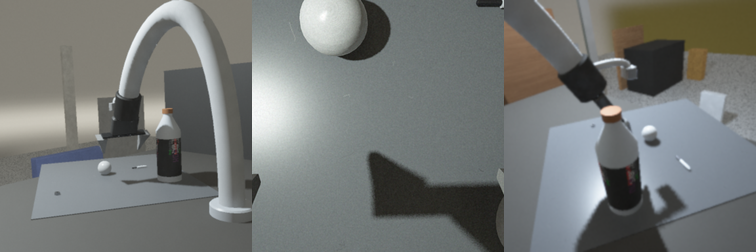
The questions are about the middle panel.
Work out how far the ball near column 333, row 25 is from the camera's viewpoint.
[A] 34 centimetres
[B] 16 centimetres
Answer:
[B]
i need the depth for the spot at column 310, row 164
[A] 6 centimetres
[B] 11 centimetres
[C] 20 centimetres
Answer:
[C]
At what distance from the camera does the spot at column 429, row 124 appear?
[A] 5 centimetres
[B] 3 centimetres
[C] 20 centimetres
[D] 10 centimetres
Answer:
[C]
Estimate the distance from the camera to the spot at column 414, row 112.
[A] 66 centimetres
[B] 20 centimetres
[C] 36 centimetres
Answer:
[B]
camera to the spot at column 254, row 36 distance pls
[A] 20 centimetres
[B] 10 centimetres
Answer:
[A]
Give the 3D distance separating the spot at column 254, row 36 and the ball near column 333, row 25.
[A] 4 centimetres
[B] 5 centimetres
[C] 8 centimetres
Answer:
[C]
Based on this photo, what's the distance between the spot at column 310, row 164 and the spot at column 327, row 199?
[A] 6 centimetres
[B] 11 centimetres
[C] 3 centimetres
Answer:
[C]
